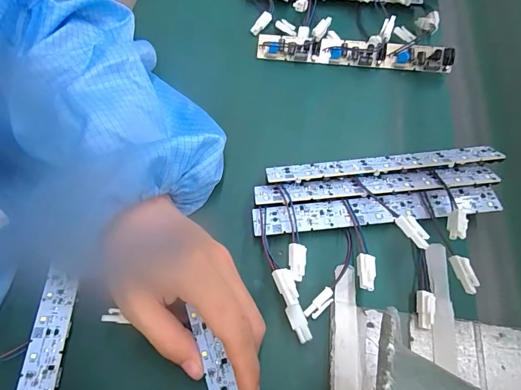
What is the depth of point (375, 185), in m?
0.28
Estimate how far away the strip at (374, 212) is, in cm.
27.9
